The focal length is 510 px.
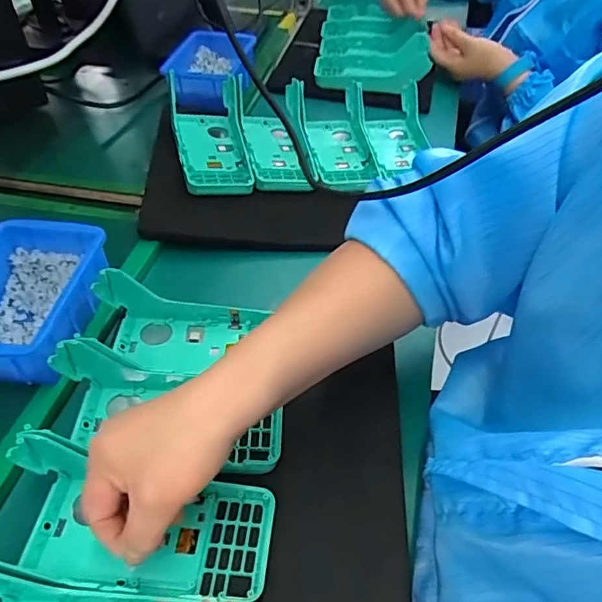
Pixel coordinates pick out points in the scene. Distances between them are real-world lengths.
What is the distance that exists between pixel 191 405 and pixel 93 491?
0.07 m

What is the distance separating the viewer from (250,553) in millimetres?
324

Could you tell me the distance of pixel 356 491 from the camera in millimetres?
366

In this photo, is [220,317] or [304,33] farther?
[304,33]

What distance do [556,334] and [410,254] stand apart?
0.10 metres

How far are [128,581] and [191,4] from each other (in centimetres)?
77.4

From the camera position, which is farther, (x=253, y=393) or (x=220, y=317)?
(x=220, y=317)

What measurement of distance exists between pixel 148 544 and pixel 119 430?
0.212 ft

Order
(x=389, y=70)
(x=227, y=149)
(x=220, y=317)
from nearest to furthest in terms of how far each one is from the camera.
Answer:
(x=220, y=317), (x=227, y=149), (x=389, y=70)

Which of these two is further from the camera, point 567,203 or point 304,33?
point 304,33

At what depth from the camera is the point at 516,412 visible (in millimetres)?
306

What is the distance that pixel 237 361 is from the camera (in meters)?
0.29

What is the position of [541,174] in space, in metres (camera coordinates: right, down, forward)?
(0.130, -0.067, 0.278)

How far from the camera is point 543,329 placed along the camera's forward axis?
0.888 feet

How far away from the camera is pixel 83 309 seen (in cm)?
44.0

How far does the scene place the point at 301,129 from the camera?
2.262 ft

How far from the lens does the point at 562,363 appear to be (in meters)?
0.26

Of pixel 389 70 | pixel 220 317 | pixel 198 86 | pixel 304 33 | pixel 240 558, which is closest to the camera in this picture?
pixel 240 558

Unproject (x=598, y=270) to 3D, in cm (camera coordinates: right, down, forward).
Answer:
(14.4, -1.4, 24.4)

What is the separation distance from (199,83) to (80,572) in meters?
0.59

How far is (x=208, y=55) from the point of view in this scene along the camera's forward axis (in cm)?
78.6

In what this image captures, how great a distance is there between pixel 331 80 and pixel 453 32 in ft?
0.64

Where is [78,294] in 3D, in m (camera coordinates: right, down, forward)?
(-0.185, -0.004, 0.434)
